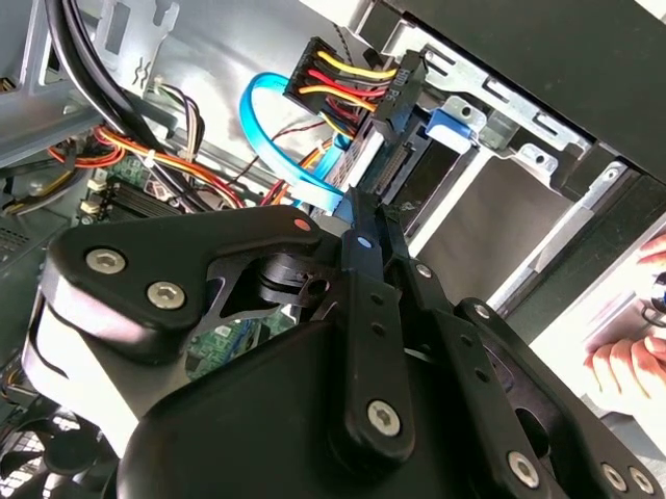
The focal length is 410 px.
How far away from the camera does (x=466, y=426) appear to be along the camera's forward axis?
7.2 centimetres

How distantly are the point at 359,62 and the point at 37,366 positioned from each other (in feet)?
0.849

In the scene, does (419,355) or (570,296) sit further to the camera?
(570,296)

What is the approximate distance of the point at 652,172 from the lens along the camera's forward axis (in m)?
0.143

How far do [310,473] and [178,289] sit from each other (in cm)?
3.8

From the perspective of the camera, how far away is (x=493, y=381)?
8.2cm

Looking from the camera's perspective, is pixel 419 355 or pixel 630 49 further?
pixel 630 49

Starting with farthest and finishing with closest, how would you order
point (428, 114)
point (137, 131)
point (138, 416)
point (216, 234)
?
point (137, 131) → point (428, 114) → point (216, 234) → point (138, 416)

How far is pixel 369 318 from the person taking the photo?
0.086 m

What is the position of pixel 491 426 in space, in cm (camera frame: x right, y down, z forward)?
(2.7, 3.1, 7.0)

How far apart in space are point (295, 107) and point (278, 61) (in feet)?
0.107

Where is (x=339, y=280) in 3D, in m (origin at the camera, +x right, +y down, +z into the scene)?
(0.002, 0.008, 0.102)

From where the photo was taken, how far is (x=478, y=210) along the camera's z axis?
26.6 centimetres

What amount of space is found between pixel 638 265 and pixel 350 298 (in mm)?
377

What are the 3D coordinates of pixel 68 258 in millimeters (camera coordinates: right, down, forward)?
(-45, 2, 69)

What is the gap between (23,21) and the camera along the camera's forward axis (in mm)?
235

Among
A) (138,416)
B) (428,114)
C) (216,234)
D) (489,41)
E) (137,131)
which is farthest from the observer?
(137,131)

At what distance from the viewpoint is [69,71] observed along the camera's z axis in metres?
0.175

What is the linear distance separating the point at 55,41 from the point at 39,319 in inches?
5.58

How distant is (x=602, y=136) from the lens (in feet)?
0.450

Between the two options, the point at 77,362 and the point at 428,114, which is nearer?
the point at 77,362

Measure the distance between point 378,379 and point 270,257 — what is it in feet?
0.153

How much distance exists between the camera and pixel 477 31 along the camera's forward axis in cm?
12.3
